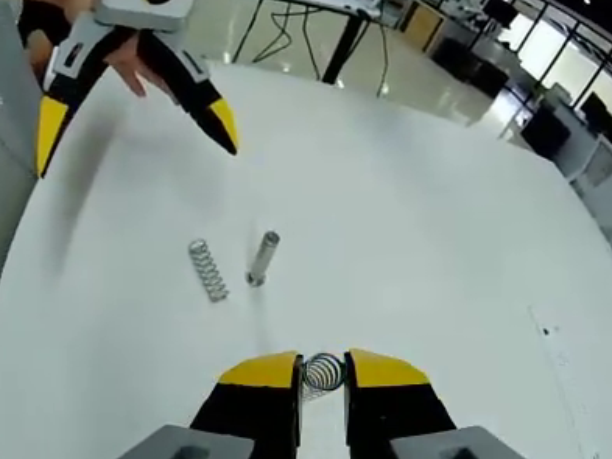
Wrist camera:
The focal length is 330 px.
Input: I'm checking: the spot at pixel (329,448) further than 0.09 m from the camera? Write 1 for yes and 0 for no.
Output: 1
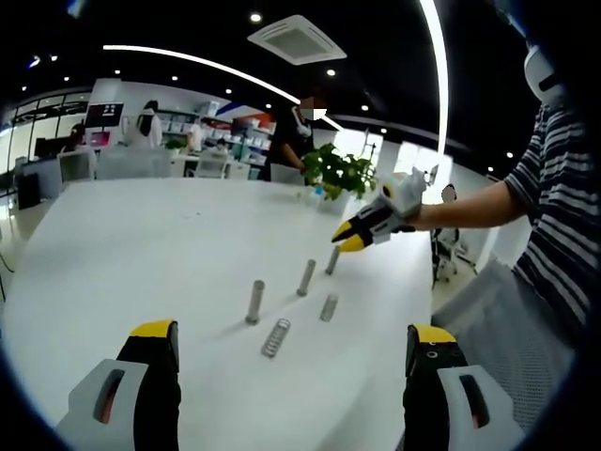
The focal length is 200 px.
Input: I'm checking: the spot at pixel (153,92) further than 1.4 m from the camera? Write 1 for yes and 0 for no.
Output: 1
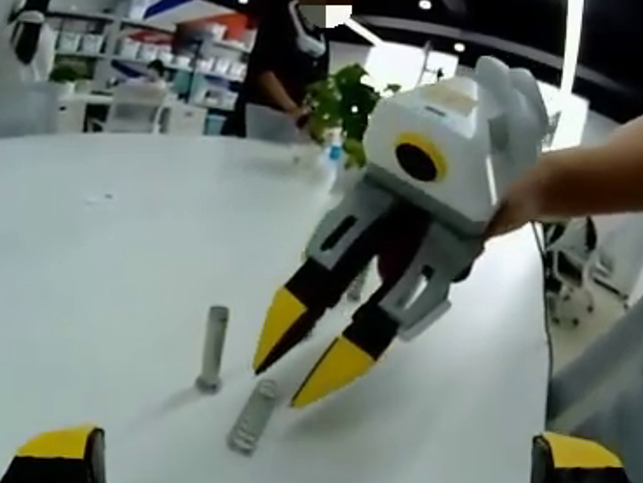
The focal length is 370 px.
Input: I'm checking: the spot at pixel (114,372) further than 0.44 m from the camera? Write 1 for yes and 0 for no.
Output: 0
